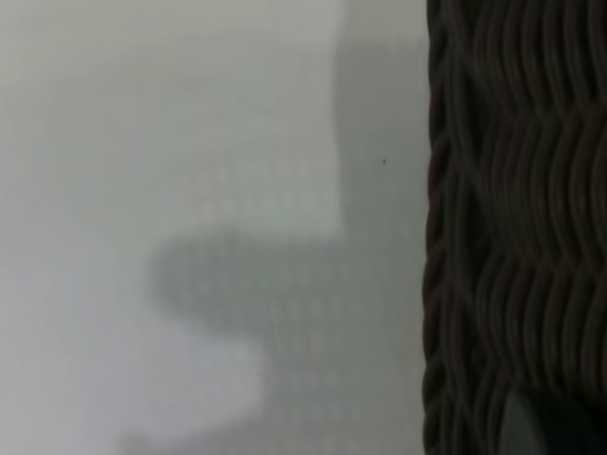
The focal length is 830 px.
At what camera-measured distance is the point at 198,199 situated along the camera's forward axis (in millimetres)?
290

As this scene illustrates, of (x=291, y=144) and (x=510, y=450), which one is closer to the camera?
(x=510, y=450)

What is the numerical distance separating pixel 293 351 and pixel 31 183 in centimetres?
10.9

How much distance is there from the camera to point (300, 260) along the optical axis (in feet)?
0.941

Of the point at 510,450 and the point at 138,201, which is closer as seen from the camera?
the point at 510,450

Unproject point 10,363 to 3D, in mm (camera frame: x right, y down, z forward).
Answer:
(-101, 47, 284)

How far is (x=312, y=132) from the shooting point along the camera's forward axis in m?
0.292

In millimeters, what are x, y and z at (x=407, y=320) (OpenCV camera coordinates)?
(35, 32, 284)

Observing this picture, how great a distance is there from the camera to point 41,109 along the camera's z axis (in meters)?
0.295

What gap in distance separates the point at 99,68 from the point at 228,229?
0.244 ft

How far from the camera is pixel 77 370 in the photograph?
0.929 feet

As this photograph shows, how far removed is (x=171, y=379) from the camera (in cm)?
28.2

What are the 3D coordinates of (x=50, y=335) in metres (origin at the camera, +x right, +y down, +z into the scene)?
(-0.088, 0.037, 0.285)

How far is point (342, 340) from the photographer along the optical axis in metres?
0.283

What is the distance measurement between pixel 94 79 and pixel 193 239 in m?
0.068

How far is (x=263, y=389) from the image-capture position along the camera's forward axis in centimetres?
28.1

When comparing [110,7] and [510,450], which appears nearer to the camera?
[510,450]

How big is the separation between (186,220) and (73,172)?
43 millimetres

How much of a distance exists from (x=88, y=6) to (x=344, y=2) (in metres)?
0.091

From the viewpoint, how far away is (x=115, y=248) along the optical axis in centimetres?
28.8

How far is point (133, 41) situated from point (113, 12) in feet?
0.042
